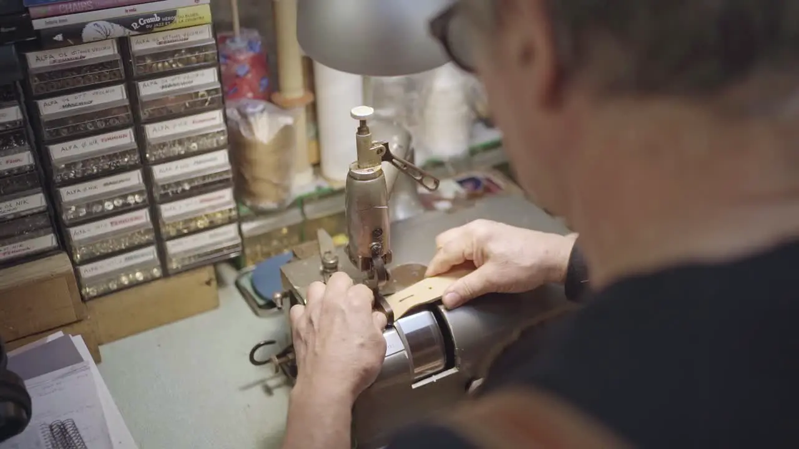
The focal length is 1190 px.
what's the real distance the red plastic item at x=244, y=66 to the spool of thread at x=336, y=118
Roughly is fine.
About 15 centimeters.
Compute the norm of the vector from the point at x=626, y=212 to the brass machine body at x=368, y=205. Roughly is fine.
Looks like 47 centimeters.
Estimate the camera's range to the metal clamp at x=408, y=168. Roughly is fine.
The metal clamp at x=408, y=168 sits about 136 centimeters away.
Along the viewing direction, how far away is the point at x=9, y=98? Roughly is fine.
Its depth is about 140 centimeters.
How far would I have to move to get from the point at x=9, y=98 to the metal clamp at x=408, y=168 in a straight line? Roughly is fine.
Just about 48 centimeters.
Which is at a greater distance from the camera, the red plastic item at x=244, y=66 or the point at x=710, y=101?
The farther one is the red plastic item at x=244, y=66.
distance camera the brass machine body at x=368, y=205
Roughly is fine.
Its depth is about 131 centimeters.
